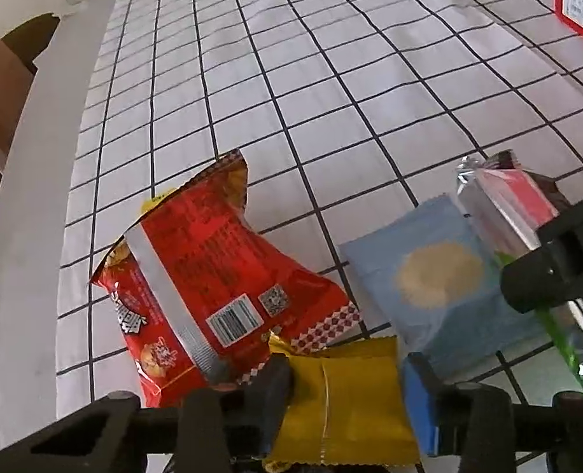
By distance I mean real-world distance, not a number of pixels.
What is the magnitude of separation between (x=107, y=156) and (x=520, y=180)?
294 mm

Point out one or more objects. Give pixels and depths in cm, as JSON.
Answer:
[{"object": "yellow packet", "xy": [344, 407], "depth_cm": 13.8}]

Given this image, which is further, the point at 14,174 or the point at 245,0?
the point at 245,0

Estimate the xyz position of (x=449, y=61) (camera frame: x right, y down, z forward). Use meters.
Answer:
(0.104, -0.119, 0.293)

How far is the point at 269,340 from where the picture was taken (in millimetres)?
176

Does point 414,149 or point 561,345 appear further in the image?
point 414,149

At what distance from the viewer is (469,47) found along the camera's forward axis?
29.7 cm

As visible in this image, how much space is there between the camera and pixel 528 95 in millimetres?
253

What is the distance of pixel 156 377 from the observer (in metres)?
0.180

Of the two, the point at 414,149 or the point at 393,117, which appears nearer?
the point at 414,149

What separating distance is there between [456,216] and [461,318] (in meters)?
0.056

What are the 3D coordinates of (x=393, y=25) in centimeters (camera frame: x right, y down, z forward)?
(7.6, -16.6, 34.0)

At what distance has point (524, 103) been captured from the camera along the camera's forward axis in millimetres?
250

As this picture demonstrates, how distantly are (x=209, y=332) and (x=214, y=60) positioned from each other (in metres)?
0.275

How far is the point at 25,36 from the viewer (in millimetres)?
688

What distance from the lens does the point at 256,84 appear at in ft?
1.111

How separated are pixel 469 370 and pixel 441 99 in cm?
17.1

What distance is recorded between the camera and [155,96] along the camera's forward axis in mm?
376
